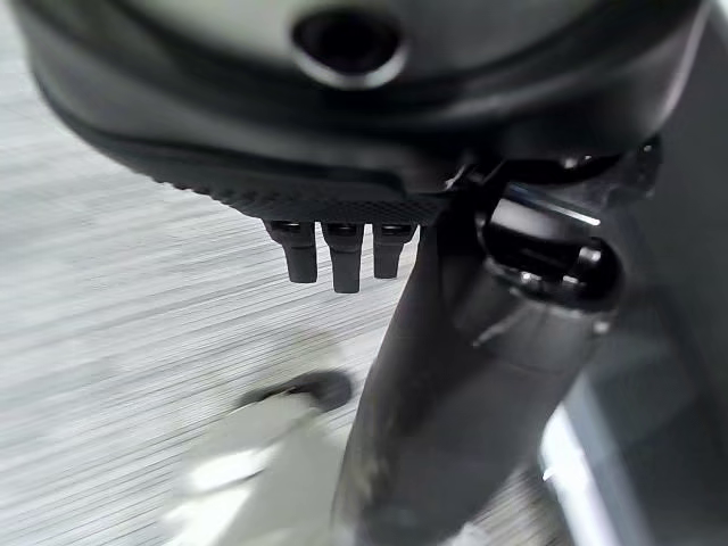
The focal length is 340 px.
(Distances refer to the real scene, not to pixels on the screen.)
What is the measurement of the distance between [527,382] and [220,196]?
7.1 centimetres

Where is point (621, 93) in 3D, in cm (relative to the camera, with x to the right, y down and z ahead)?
(3.2, -2.6, 4.6)

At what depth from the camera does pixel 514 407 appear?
6.7 centimetres

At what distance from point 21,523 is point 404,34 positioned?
27.39 inches

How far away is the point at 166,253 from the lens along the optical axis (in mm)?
523

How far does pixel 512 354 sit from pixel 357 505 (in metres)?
0.071

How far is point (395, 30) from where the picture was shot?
0.043 meters

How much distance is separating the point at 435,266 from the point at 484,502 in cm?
5.9

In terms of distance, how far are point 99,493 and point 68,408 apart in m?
0.119

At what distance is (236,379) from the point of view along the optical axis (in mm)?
518

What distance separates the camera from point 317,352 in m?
0.553

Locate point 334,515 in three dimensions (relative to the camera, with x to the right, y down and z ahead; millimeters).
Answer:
(-16, 82, 125)

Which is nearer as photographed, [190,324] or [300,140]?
[300,140]

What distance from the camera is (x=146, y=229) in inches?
20.59

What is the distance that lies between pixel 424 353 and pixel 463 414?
0.015m

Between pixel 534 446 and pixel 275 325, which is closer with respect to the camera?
pixel 534 446

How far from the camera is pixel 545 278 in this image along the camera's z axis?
61 mm

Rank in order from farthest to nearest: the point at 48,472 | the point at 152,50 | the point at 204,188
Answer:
the point at 48,472, the point at 204,188, the point at 152,50

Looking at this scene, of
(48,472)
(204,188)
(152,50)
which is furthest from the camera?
(48,472)

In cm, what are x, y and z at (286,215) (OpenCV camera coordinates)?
(-2.3, -1.8, 8.6)

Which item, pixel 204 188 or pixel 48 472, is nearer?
pixel 204 188

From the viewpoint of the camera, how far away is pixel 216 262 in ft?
1.768

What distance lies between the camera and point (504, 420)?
69 mm
